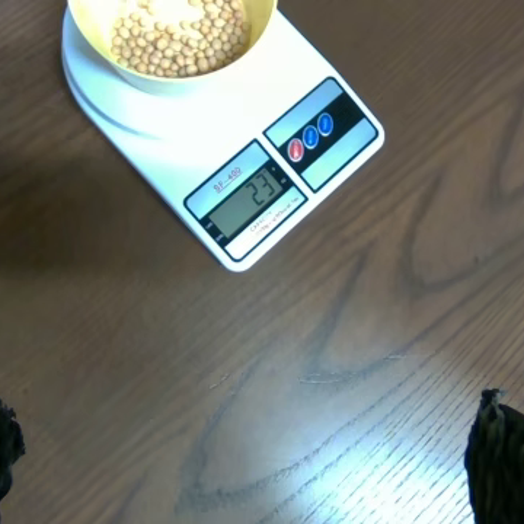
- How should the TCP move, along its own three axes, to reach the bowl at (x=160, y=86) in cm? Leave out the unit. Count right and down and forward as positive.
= [-4.9, -4.3, 21.8]
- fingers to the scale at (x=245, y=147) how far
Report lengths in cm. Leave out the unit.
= 25.2
